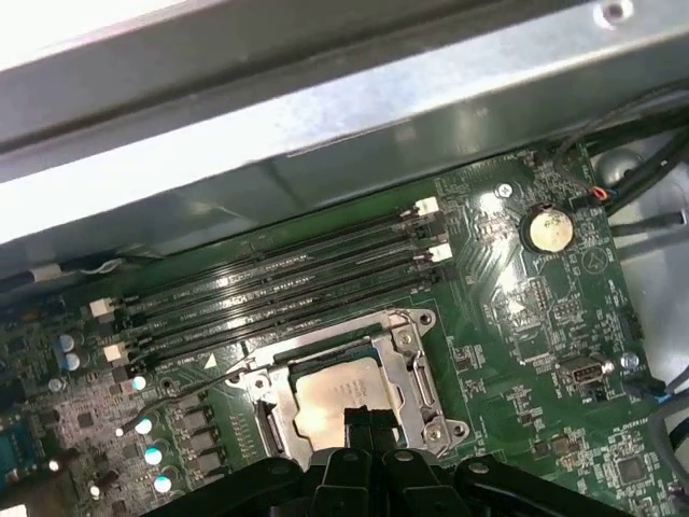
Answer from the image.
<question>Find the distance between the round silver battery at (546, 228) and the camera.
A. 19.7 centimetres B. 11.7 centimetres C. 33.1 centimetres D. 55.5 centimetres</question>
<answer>A.</answer>
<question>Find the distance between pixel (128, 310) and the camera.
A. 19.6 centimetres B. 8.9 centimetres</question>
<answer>A.</answer>
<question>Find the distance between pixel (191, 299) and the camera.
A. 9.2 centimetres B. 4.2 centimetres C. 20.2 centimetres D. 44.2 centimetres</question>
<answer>C.</answer>
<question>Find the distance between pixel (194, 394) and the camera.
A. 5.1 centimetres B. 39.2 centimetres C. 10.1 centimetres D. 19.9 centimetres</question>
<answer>D.</answer>
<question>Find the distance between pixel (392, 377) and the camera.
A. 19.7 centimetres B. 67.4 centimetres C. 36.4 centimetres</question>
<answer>A.</answer>
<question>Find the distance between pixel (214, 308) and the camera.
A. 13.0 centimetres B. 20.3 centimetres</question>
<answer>B.</answer>
